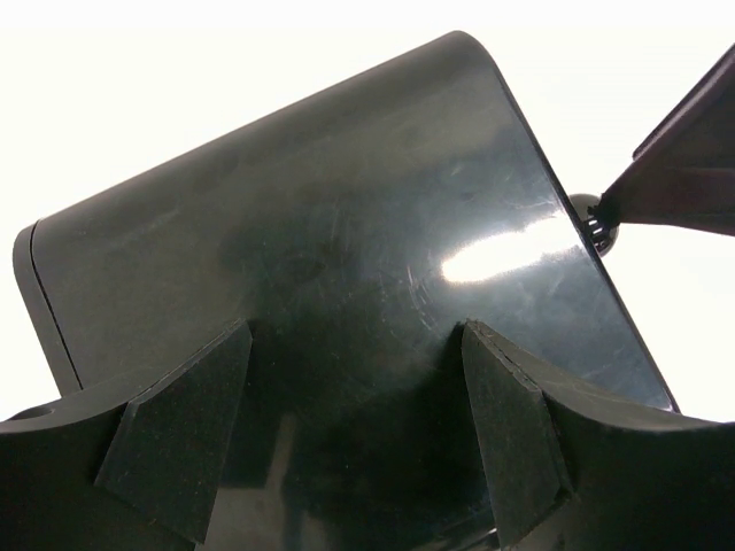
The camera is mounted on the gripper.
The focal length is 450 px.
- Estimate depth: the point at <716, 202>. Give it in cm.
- Depth: 15.7 cm.
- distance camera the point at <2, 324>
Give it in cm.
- It's about 33.4 cm away.
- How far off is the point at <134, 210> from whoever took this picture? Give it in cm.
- Looks like 16.4 cm.
